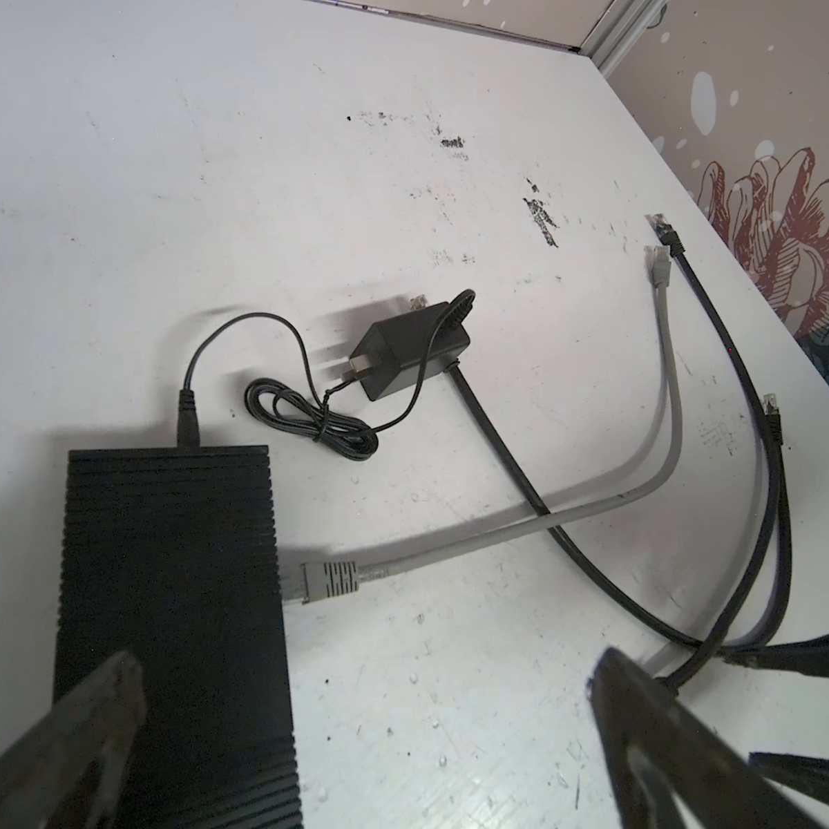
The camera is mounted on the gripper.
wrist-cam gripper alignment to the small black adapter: Right 0.9 inches, then up 0.4 inches.
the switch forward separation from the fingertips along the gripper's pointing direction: 1.6 inches.
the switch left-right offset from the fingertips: Left 2.3 inches.
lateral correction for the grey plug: Left.
